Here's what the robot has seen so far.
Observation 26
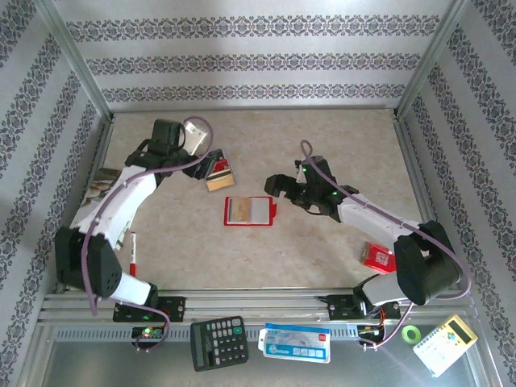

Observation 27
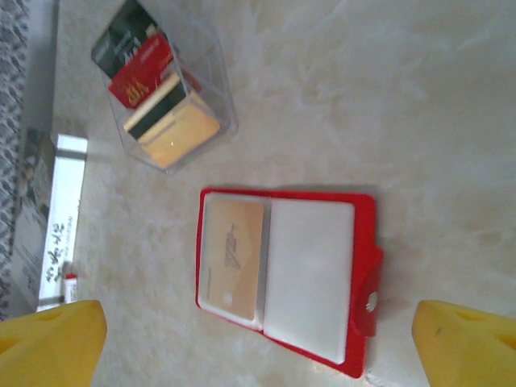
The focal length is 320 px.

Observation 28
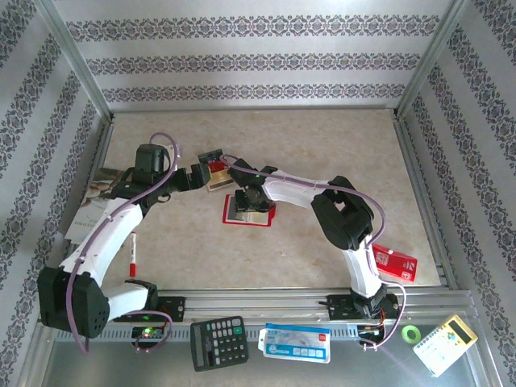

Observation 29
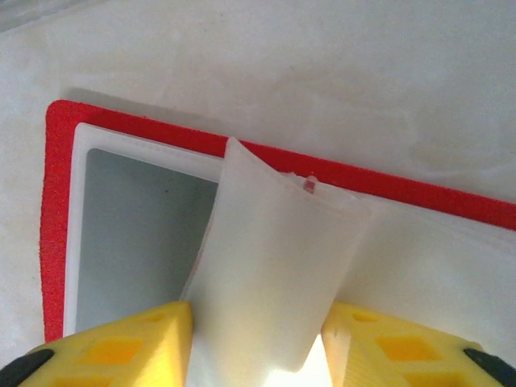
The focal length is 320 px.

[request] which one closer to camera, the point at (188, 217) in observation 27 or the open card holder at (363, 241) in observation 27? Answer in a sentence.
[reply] Depth-wise, of the point at (188, 217) in observation 27 and the open card holder at (363, 241) in observation 27, the nearer is the open card holder at (363, 241) in observation 27.
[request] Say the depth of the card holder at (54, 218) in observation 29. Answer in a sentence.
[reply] The card holder at (54, 218) in observation 29 sits 4.2 inches from the camera.
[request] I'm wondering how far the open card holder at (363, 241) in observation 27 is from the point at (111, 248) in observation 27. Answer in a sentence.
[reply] Going straight from the point at (111, 248) in observation 27 to the open card holder at (363, 241) in observation 27 covers 13.2 inches.
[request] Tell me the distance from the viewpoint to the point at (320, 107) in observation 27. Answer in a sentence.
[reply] The point at (320, 107) in observation 27 has a depth from the camera of 8.4 inches.
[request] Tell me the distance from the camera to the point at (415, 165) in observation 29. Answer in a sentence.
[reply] The camera depth at the point at (415, 165) in observation 29 is 3.2 inches.
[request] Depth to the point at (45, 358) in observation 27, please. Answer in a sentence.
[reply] Along the camera's viewing axis, the point at (45, 358) in observation 27 is 2.7 inches out.
